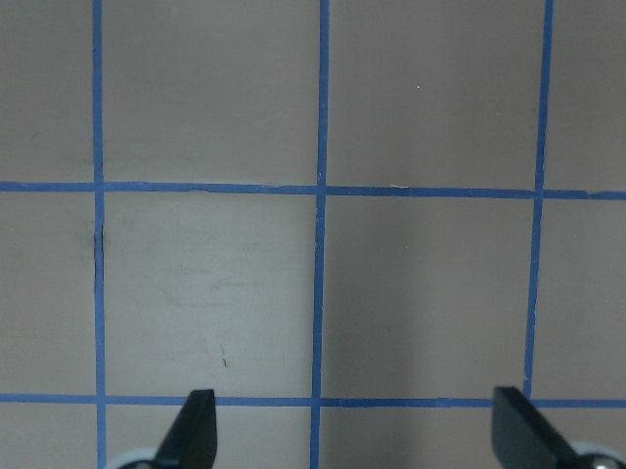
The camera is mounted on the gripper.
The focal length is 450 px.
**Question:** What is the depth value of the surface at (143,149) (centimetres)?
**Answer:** 48.9

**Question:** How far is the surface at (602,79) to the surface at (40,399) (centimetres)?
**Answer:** 71.8

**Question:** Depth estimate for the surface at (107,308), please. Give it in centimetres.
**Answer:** 50.0

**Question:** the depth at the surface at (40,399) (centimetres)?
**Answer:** 50.6

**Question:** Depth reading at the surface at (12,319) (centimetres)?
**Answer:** 49.8

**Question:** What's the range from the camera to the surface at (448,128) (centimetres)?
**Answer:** 49.5

